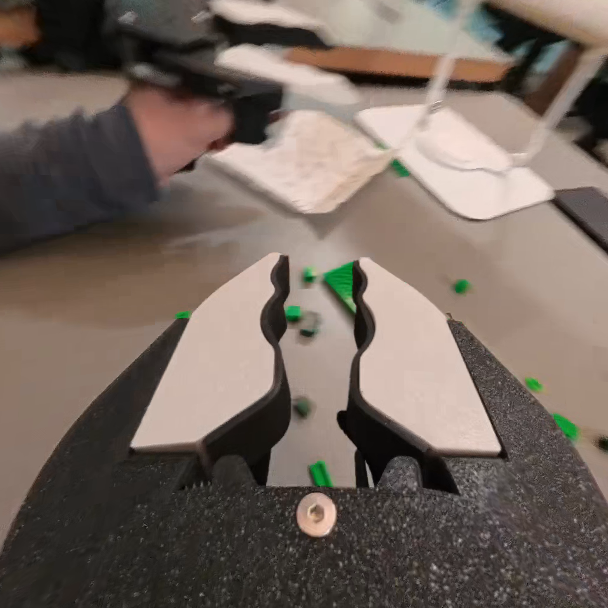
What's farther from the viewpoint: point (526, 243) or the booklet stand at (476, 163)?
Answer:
booklet stand at (476, 163)
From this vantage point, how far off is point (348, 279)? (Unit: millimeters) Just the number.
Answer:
253
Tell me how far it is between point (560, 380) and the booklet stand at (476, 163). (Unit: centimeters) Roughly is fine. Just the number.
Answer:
27
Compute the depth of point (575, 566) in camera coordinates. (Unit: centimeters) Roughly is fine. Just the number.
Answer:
5
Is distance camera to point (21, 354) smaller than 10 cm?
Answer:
no
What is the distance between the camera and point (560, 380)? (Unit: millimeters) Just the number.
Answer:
238
